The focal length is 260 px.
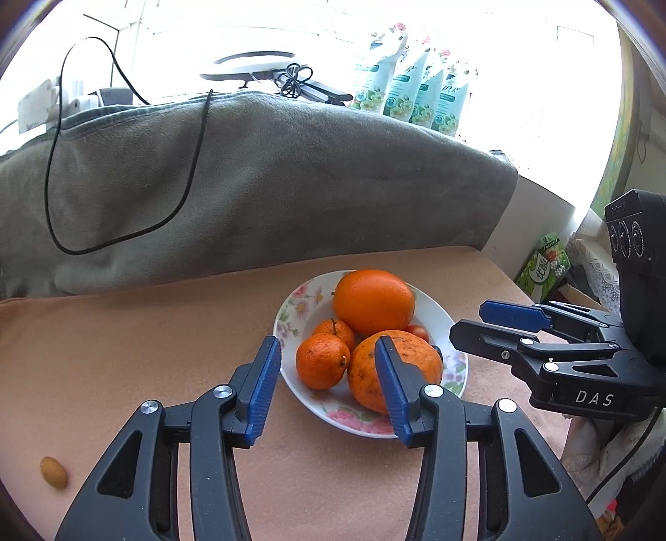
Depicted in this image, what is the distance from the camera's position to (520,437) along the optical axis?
0.05m

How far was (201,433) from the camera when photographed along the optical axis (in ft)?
0.19

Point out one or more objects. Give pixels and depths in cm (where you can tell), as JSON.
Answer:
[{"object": "large smooth orange", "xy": [373, 302], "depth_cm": 21.3}, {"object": "small yellowish oval fruit", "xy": [53, 472]}, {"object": "black cable", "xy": [46, 185]}, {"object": "rough speckled orange", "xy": [416, 366]}, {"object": "grey plush blanket", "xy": [250, 175], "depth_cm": 20.1}, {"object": "small red tomato", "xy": [418, 332]}]

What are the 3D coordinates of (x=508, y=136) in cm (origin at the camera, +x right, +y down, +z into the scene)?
(117.8, -91.9, 118.4)

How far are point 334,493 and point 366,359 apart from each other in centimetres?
10.4

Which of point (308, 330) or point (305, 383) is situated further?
point (308, 330)

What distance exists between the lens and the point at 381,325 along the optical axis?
0.21 m

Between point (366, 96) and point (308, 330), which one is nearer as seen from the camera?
point (308, 330)

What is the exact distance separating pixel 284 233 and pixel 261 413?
19.9cm

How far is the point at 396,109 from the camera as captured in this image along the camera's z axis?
0.40m

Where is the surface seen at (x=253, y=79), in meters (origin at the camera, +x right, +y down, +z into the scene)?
(-0.129, -0.341, 0.332)

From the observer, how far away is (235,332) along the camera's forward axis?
22.5 centimetres

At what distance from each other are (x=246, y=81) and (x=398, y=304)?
0.44m

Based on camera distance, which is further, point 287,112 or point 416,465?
point 287,112

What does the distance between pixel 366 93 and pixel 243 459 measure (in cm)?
51.7

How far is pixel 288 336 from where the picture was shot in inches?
8.24

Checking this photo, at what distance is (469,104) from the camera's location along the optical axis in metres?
1.01

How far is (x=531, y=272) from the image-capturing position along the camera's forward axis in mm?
610
